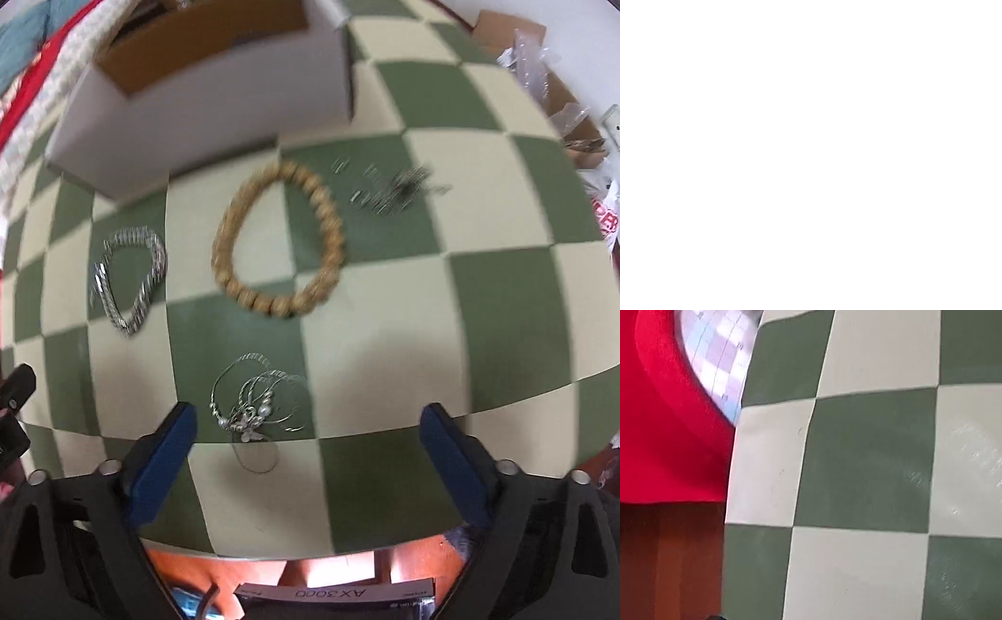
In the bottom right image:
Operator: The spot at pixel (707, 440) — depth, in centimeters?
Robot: Roughly 38.7 centimeters.
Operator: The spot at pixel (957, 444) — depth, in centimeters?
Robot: Roughly 16.2 centimeters.
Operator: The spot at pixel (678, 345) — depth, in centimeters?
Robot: Roughly 31.3 centimeters.
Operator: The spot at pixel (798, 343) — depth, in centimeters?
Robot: Roughly 24.4 centimeters.
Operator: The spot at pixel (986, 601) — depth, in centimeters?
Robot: Roughly 13.1 centimeters.
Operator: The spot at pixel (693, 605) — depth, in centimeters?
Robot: Roughly 79.7 centimeters.
